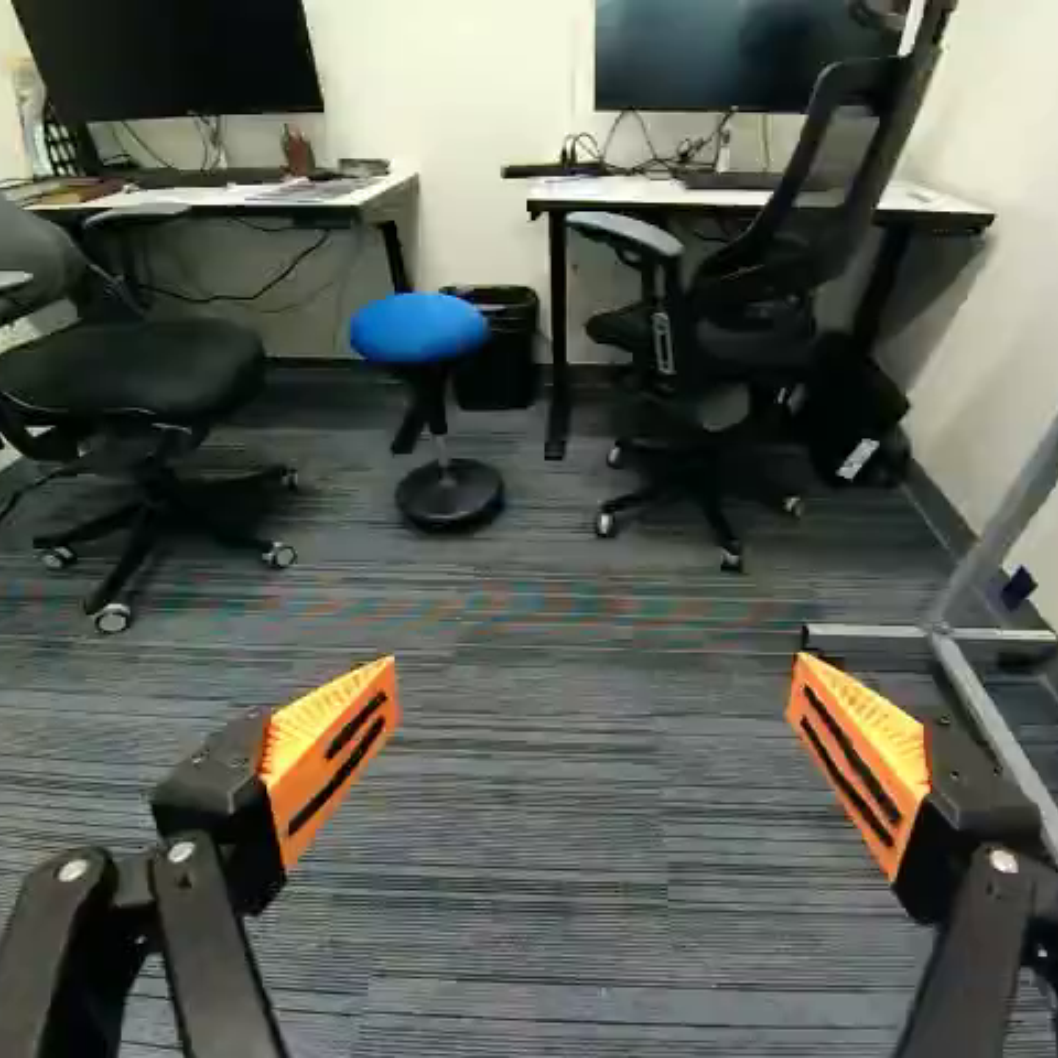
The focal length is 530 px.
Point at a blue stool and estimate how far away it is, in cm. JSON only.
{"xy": [413, 336], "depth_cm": 116.1}
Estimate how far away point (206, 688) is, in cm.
114.3
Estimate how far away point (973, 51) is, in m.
1.43
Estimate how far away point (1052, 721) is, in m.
1.10
